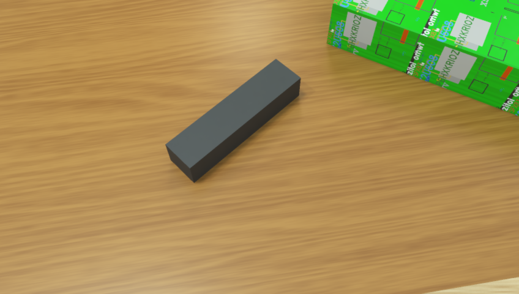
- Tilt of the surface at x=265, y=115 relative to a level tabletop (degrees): 90
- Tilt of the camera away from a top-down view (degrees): 30
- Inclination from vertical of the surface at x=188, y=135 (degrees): 90
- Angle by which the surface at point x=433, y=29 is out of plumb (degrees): 90
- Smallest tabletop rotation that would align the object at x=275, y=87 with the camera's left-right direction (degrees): 44
